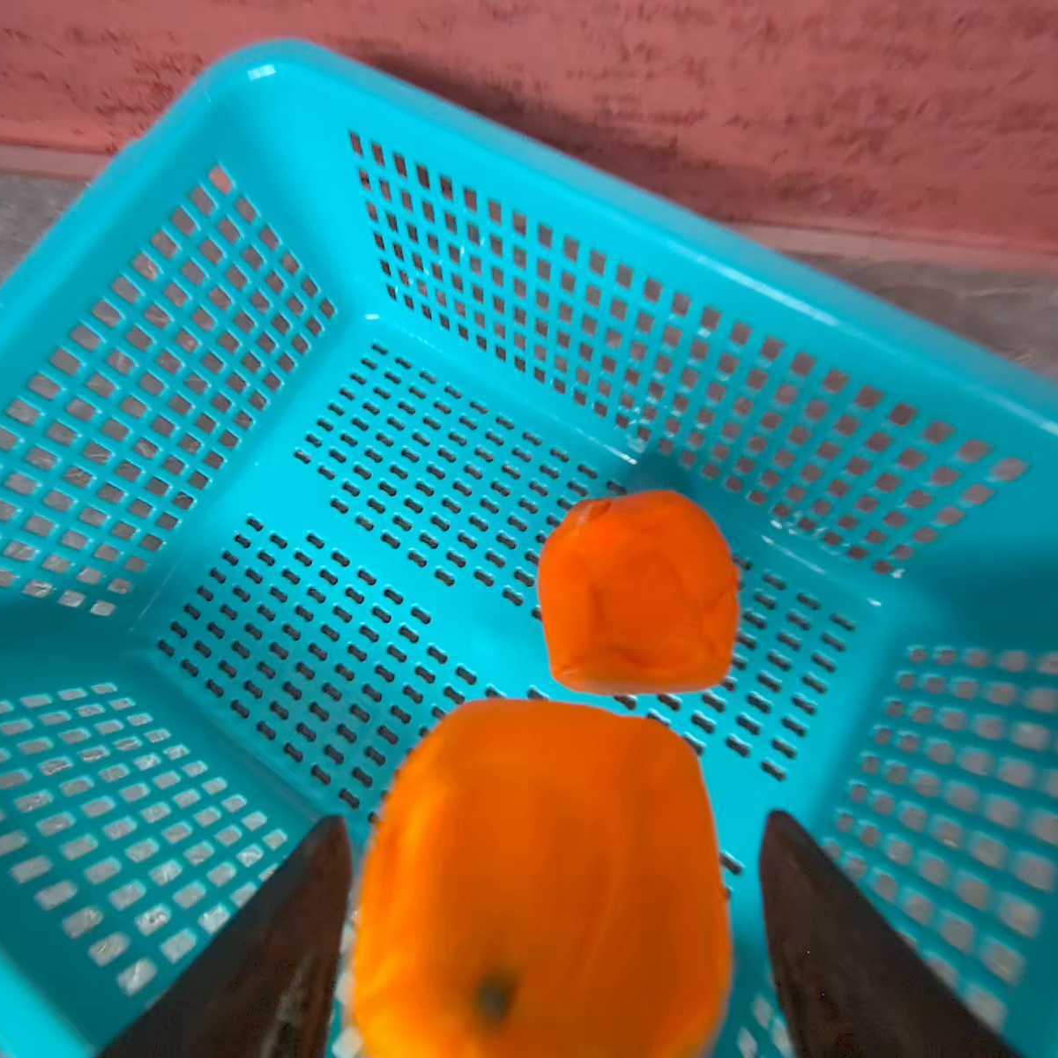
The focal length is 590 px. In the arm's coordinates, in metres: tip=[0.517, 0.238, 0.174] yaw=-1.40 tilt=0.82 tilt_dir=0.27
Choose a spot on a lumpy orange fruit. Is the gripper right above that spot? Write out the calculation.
Lumpy orange fruit: pixel (636, 563)
Spot straight below the gripper: (590, 796)
Offset right in the image ~ 0.019 m
Offset up in the image ~ 0.069 m
Image right, in the arm's axes = (cos(yaw), sin(yaw)) = (cos(-1.40), sin(-1.40)) = (0.170, -0.985)
Image up, in the arm's axes = (-sin(yaw), cos(yaw)) = (0.985, 0.170)
Move = offset right * image right + offset up * image up = 0.019 * (0.170, -0.985) + 0.069 * (0.985, 0.170) = (0.071, -0.007) m
New position = tip + move = (0.517, 0.238) + (0.071, -0.007) = (0.588, 0.231) m
Distance to move = sqrt(0.071**2 + (-0.007)**2) = 0.071 m
Lined up (within 0.02 m)? 0.071 >= 0.02, so no
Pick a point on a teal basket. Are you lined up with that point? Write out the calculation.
Teal basket: pixel (112, 629)
Spot straight below the gripper: (590, 796)
Offset right in the image ~ -0.210 m
Offset up in the image ~ 0.062 m
Image right, in the arm's axes = (cos(yaw), sin(yaw)) = (cos(-1.40), sin(-1.40)) = (0.170, -0.985)
Image up, in the arm's axes = (-sin(yaw), cos(yaw)) = (0.985, 0.170)
Move = offset right * image right + offset up * image up = -0.210 * (0.170, -0.985) + 0.062 * (0.985, 0.170) = (0.025, 0.217) m
New position = tip + move = (0.517, 0.238) + (0.025, 0.217) = (0.542, 0.455) m
Distance to move = sqrt(0.025**2 + 0.217**2) = 0.218 m
Lined up (within 0.02 m)? 0.218 >= 0.02, so no
